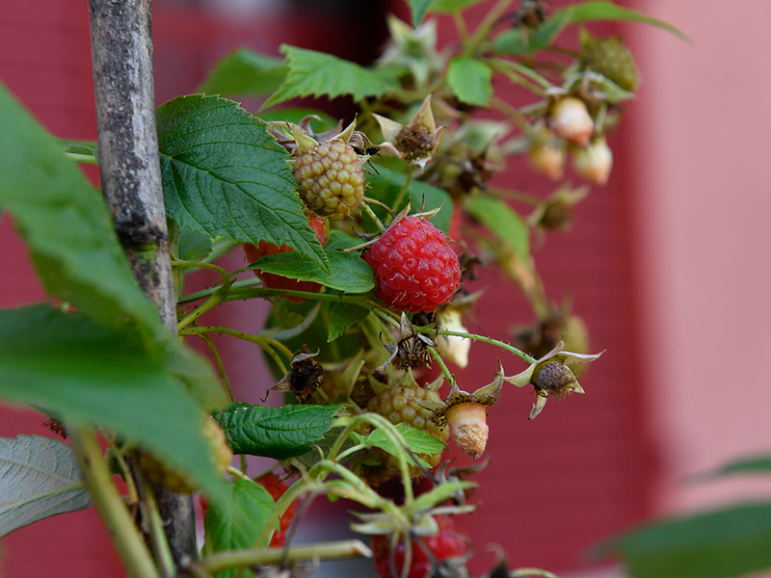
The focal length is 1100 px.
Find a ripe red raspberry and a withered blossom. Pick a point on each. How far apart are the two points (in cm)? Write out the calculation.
Ripe red raspberry: at (414, 266), depth ≈ 21.9 cm
Withered blossom: at (552, 376), depth ≈ 23.8 cm
Difference across the image ≈ 3.8 cm
Depth difference = 23.8 - 21.9 = 1.9 cm
Total distance = sqrt(difference across the image^2 + depth difference^2) = sqrt(3.8^2 + 1.9^2) = 4.2 cm
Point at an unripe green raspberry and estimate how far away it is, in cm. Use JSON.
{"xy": [176, 478], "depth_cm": 18.3}
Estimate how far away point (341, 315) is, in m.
0.232
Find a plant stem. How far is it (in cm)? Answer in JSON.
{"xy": [483, 340], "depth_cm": 23.2}
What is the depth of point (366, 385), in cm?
25.3
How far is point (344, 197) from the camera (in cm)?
22.1
